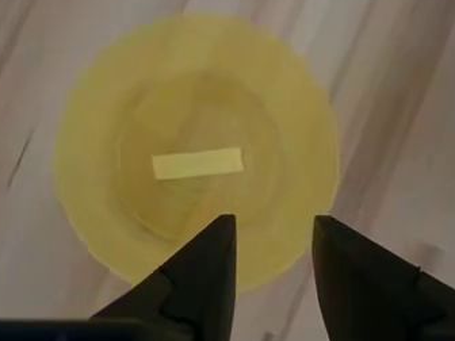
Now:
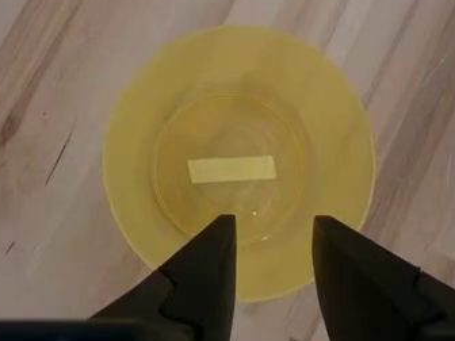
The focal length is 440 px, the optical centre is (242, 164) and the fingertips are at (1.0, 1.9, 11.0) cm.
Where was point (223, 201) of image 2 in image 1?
[190, 197]
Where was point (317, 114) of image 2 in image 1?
[283, 104]
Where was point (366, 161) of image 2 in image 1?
[332, 154]
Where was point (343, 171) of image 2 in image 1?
[310, 162]
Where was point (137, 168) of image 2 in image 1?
[98, 166]
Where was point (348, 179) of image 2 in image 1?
[315, 170]
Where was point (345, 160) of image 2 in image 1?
[312, 151]
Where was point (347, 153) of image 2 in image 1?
[313, 144]
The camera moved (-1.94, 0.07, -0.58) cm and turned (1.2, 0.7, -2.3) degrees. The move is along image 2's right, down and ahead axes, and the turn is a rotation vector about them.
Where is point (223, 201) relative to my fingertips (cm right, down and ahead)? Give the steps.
Match in image 1: (190, 197)
Lens distortion: small
Corrected for the turn = (190, 197) rotated by (-1.2, -0.7, 2.3) degrees = (183, 204)
Parallax in x = 183 - 223 = -40 px
Pixels from centre = 183 - 242 = -59 px
Depth = (focal length * move right - pixels from centre * move ahead) / parallax = (440 * (-1.94) - (-59) * (-0.58)) / (-40) = (-853.6 - 34.22) / (-40) = -887.82 / (-40) = 22.2 cm
Right of the camera = (x - centre x) * depth / focal length = (223 - 242) * 22.2 / 440 = -1.0 cm
Down from the camera = (y - centre y) * depth / focal length = (201 - 164) * 22.2 / 440 = 1.9 cm
From the fingertips = (right, down, depth) - fingertips = (-1.0, 1.9, 22.2) - (1.0, 1.9, 11.0) = (-2.0, 0.0, 11.2) cm
Between the fingers? no
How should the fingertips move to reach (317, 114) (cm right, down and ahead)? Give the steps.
Match in image 1: (283, 104)
Lens distortion: small
Corrected for the turn = (283, 104) rotated by (-1.2, -0.7, 2.3) degrees = (280, 115)
Parallax in x = 280 - 317 = -37 px
Pixels from centre = 280 - 242 = 38 px
Depth = (focal length * move right - pixels from centre * move ahead) / parallax = (440 * (-1.94) - 38 * (-0.58)) / (-37) = (-853.6 - (-22.04)) / (-37) = -831.56 / (-37) = 22.5 cm
Right of the camera = (x - centre x) * depth / focal length = (317 - 242) * 22.5 / 440 = 3.8 cm
Down from the camera = (y - centre y) * depth / focal length = (114 - 164) * 22.5 / 440 = -2.6 cm
From the fingertips = (right, down, depth) - fingertips = (3.8, -2.6, 22.5) - (1.0, 1.9, 11.0) = (2.8, -4.5, 11.5) cm
Between the fingers? no
